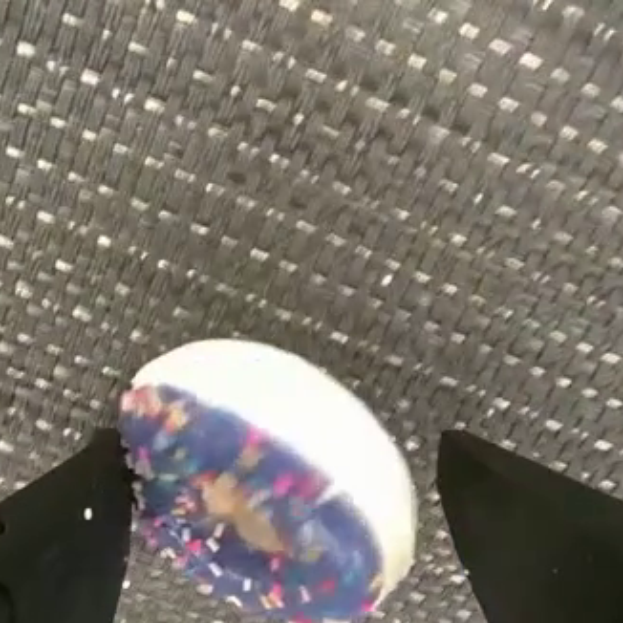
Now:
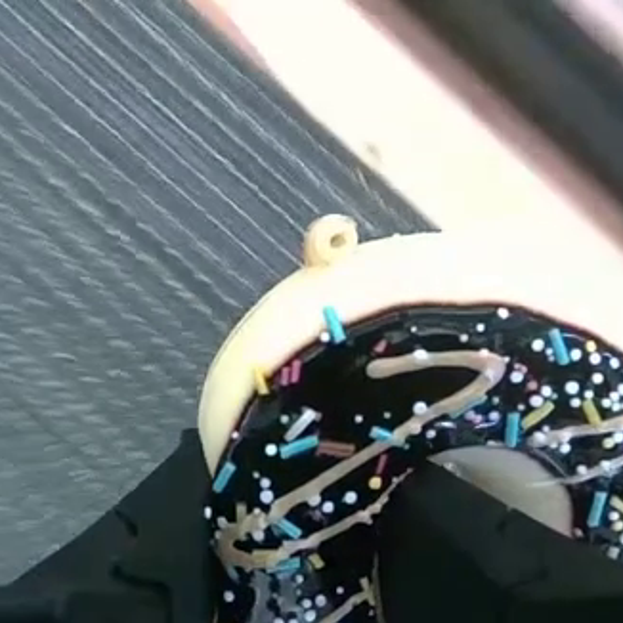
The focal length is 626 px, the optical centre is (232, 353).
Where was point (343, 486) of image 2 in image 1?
moved
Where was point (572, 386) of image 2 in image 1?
moved
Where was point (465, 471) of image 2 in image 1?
moved
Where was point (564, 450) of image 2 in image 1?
moved
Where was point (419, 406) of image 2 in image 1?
moved
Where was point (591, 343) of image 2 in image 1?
moved
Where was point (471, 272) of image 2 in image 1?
moved
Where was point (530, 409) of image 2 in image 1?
moved
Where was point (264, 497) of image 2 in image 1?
moved
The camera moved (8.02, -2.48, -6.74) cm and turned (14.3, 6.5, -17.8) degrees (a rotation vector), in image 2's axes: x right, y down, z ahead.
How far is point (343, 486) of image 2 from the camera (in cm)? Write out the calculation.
Match in image 1: it moved, so can't triangulate
Depth by eye ~ 8.7 cm
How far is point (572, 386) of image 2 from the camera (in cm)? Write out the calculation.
Match in image 1: it moved, so can't triangulate
Depth by eye ~ 8.8 cm
